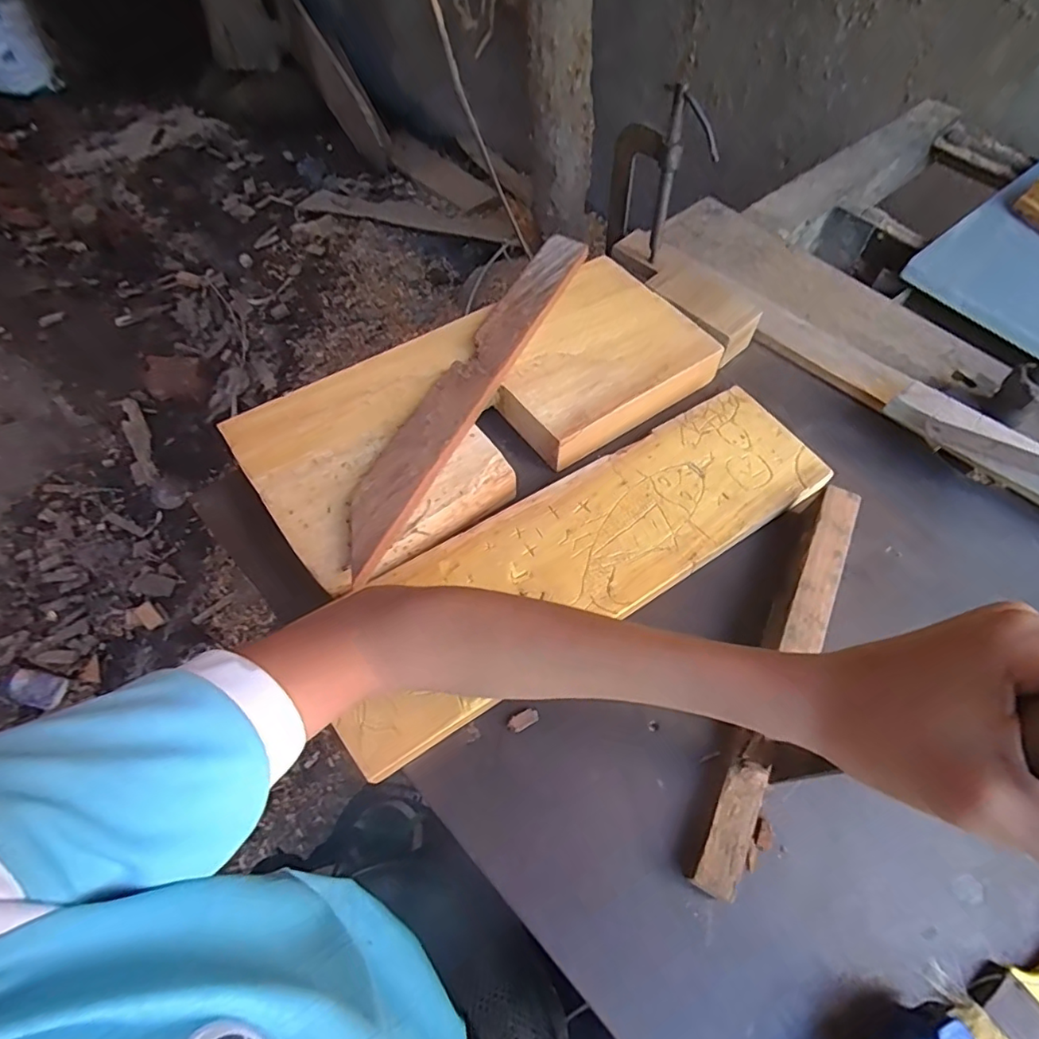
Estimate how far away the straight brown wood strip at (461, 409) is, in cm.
44.3
